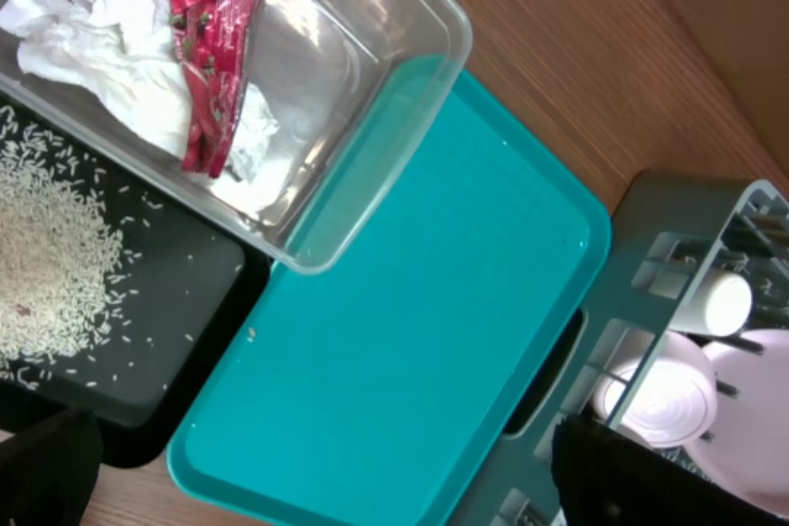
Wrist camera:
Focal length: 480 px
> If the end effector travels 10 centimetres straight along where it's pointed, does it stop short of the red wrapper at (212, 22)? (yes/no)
Yes
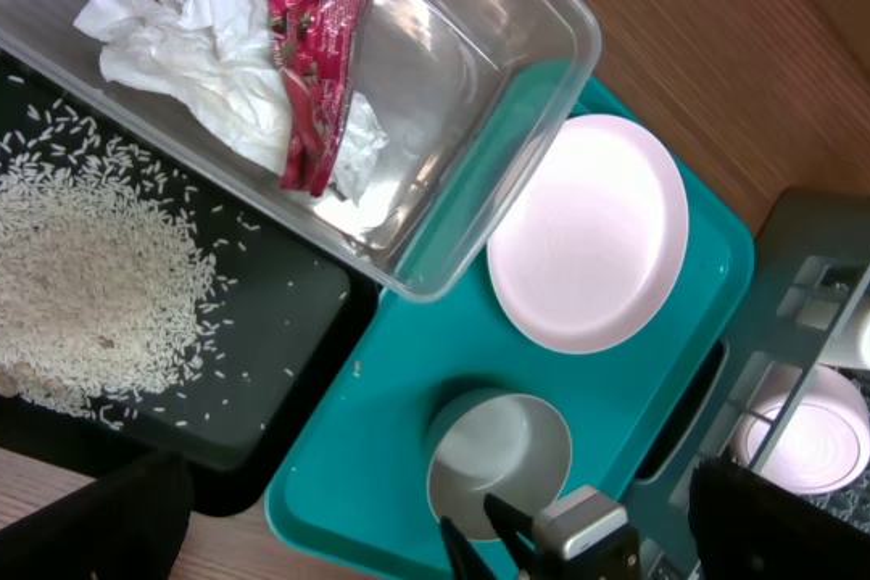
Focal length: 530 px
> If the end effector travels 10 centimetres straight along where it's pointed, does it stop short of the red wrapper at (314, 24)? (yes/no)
Yes
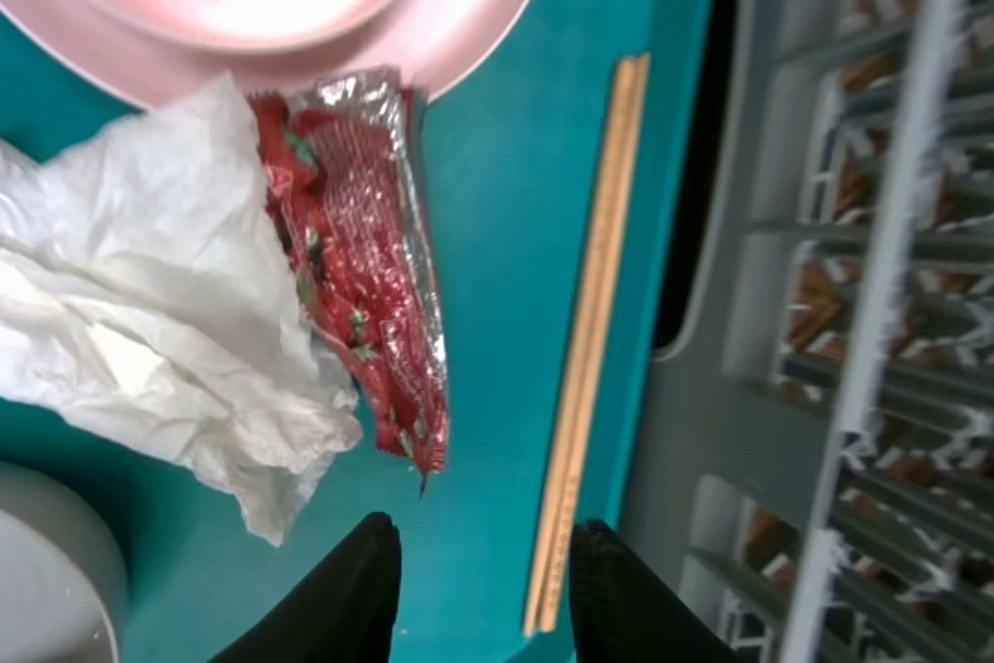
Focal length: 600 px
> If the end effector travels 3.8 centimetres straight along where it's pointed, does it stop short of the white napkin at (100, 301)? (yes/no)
Yes
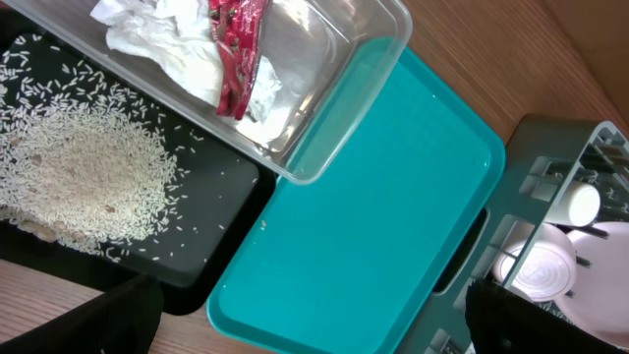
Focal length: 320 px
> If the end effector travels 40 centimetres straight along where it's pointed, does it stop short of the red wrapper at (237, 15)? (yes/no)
No
